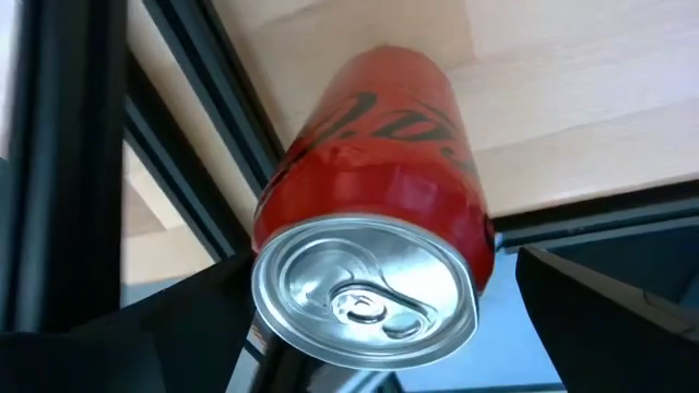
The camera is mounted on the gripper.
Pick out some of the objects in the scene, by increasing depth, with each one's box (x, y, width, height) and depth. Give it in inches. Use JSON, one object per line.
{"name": "black metal frame", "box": [144, 0, 139, 196], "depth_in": 6.4}
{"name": "black metal frame", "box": [494, 180, 205, 71], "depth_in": 7.7}
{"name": "black metal frame", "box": [125, 53, 125, 209], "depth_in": 8.2}

